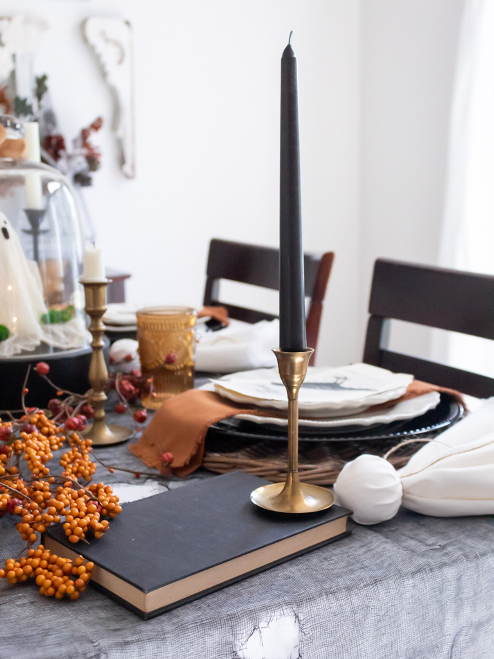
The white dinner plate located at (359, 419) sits 104 centimeters from the camera.
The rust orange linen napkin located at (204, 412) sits 108 centimeters from the camera.
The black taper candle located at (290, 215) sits 82 centimeters from the camera.
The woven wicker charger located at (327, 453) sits 105 centimeters from the camera.
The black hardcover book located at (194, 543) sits 83 centimeters from the camera.
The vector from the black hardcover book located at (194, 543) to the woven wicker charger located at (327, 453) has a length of 26 centimeters.
